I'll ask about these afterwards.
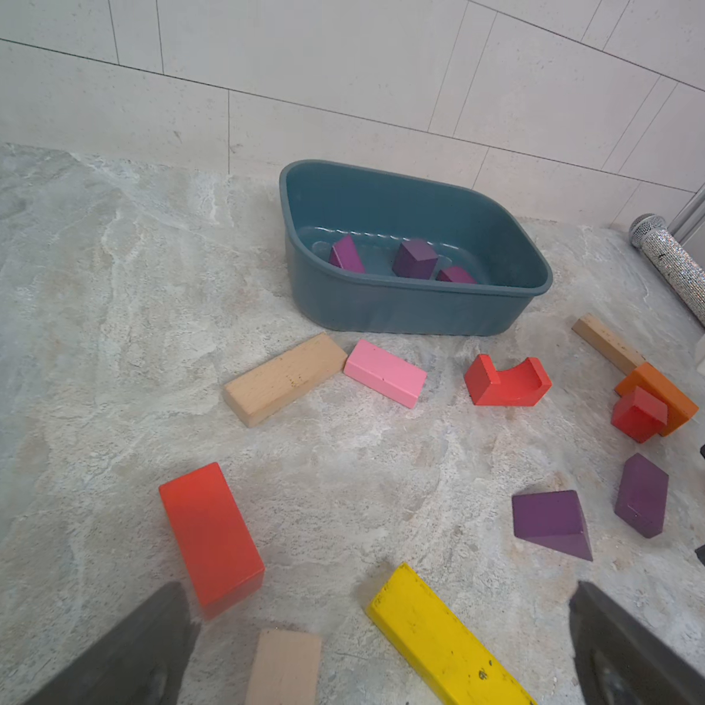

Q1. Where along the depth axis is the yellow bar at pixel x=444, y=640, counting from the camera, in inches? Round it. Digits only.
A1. 8

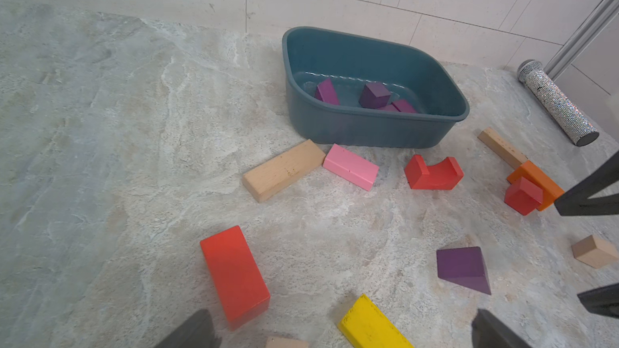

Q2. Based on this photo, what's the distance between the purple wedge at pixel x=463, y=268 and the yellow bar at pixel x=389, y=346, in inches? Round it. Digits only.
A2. 4

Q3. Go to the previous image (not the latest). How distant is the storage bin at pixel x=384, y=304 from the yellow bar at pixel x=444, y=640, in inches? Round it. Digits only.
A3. 8

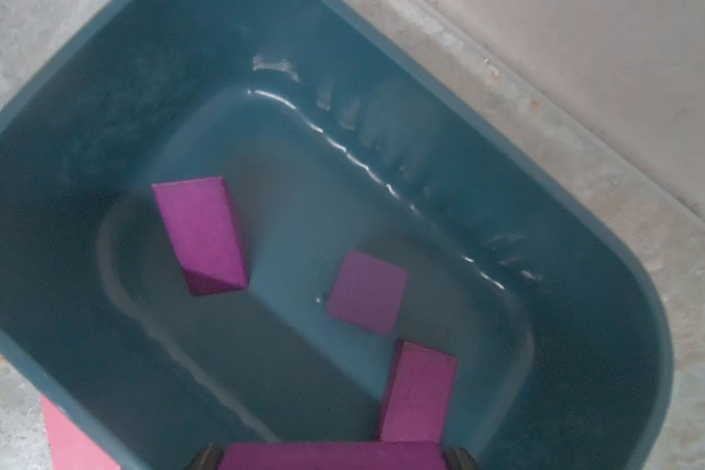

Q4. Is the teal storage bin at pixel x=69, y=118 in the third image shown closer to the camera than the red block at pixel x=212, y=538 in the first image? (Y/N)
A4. Y.

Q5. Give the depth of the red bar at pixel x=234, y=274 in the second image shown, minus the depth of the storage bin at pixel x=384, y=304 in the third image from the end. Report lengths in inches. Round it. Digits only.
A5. -5

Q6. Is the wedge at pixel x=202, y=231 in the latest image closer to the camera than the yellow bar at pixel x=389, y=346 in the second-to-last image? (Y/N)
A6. Y.

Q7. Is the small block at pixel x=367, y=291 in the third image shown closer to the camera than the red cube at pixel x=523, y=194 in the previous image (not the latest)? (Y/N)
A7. Y.

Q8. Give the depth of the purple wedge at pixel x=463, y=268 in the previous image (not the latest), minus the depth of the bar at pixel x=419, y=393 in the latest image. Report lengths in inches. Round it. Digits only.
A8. 4

